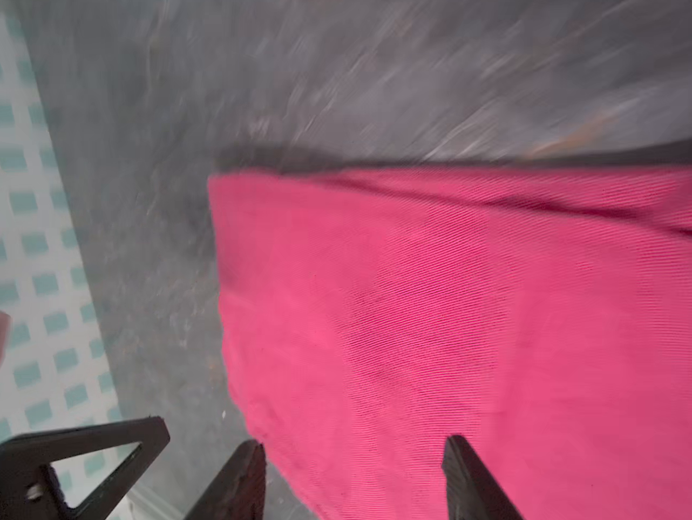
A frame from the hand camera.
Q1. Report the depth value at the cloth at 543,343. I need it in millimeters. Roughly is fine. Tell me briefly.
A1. Close to 184 mm.

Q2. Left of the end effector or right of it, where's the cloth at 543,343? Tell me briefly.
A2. Should be right.

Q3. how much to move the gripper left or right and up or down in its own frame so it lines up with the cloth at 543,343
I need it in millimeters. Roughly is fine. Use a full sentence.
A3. It's 95 mm right and 26 mm down in the gripper's frame.

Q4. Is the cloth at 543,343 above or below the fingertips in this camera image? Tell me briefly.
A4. In the camera image, the cloth at 543,343 is above the fingertips.

